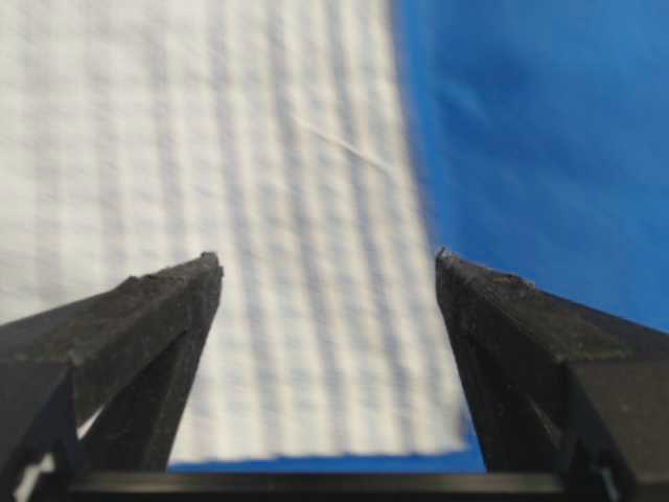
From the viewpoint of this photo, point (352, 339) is 284 millimetres away.
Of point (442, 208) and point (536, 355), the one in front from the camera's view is point (536, 355).
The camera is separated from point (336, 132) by 305 millimetres.
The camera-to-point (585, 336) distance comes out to 103 millimetres.
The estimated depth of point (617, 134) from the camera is 313 millimetres.
